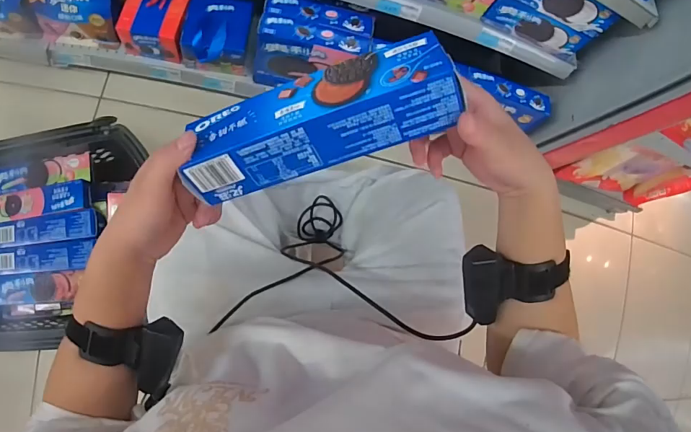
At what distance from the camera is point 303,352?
347mm

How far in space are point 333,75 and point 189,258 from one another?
1.188ft

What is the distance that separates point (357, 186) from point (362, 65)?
477mm

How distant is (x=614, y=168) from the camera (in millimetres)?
1094

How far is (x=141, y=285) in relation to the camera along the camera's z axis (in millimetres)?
344

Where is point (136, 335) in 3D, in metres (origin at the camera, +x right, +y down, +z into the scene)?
(-0.176, 0.105, 0.342)

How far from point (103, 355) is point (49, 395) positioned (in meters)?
0.076

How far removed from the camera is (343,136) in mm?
305

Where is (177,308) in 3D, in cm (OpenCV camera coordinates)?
(-21.0, 12.0, 52.9)

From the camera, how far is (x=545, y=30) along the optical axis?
764 mm

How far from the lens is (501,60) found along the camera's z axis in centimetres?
122.8

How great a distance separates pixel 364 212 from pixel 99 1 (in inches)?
29.58

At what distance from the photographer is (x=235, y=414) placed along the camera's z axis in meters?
0.244

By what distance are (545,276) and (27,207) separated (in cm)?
79.6

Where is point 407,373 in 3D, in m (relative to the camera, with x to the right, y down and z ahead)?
(0.042, 0.099, 0.271)

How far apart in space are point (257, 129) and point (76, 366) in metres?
0.260

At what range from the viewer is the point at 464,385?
0.253 meters

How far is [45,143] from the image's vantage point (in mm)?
652
